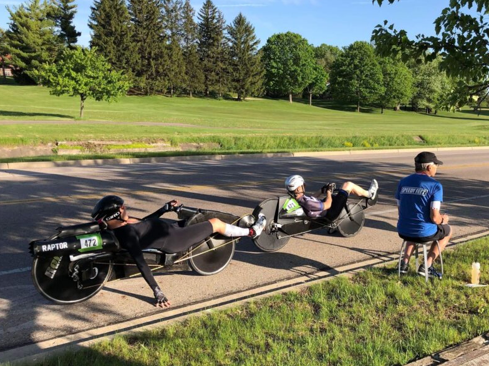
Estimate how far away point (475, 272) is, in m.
5.410
